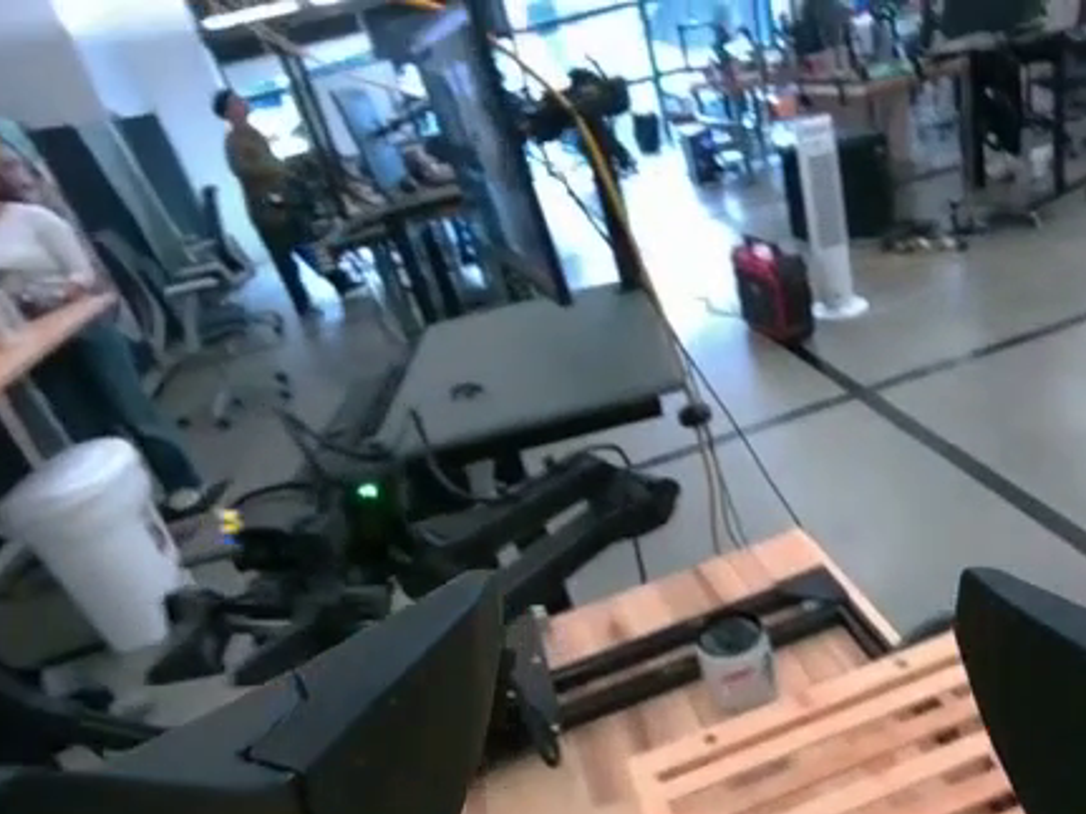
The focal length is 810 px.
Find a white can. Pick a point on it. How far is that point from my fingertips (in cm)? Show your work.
Where the fingertips would meet: pixel (738, 599), depth ~ 10.9 cm
White can: pixel (731, 643), depth ~ 63.2 cm
Forward = object depth - fingertip depth = 63.2 - 10.9 = 52.3 cm
Right of the fingertips ~ 4.6 cm
Down from the fingertips ~ 12.4 cm
Straight-line distance = sqrt(forward**2 + right**2 + down**2) = sqrt(52.3**2 + 4.6**2 + 12.4**2) = 53.9 cm
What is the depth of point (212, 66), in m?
4.736
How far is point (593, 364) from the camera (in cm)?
125.4
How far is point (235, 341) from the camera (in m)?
5.097
